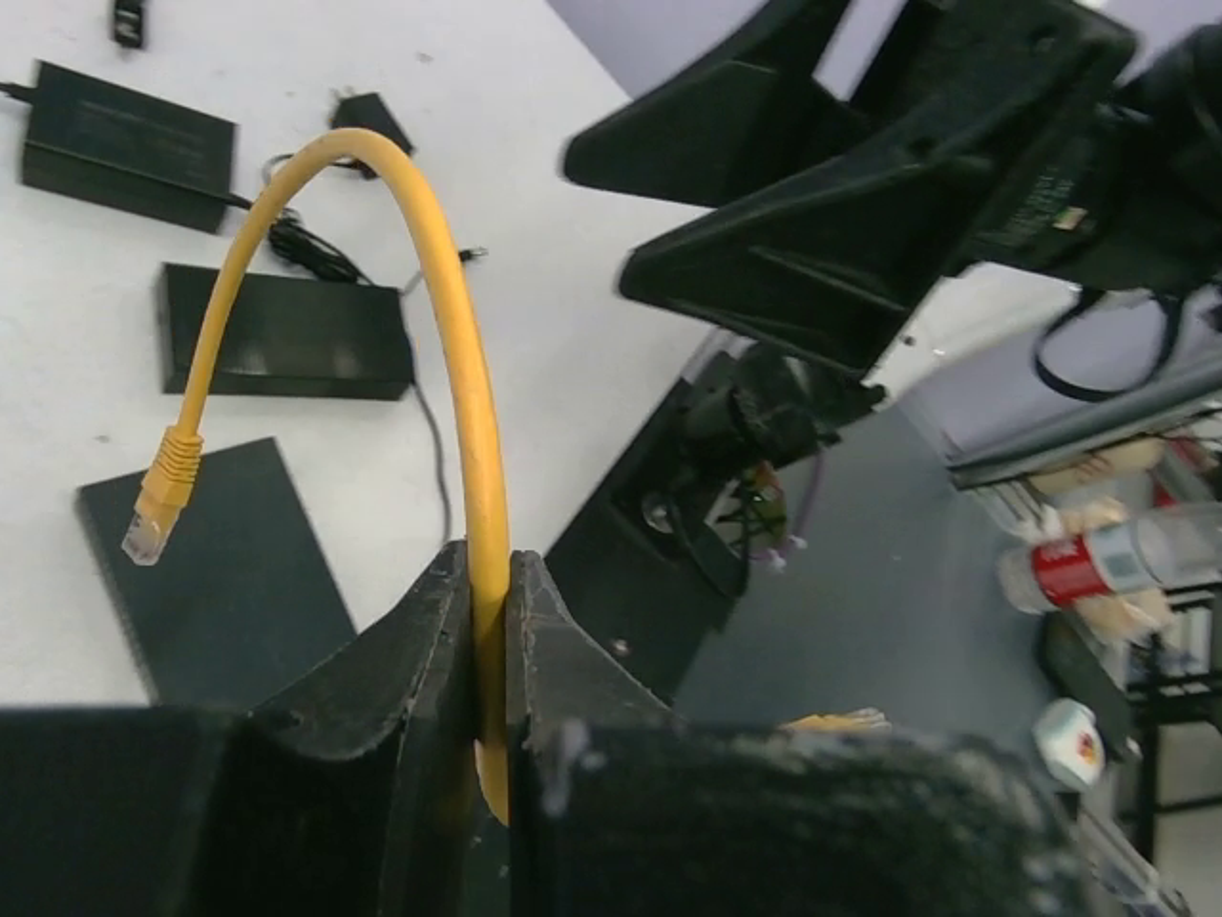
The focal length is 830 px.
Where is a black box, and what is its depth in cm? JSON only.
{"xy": [125, 151], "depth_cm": 43.8}
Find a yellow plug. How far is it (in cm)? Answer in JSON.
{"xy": [170, 478], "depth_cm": 24.3}
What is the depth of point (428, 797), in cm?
7.6
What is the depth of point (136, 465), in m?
0.42
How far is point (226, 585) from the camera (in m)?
0.40
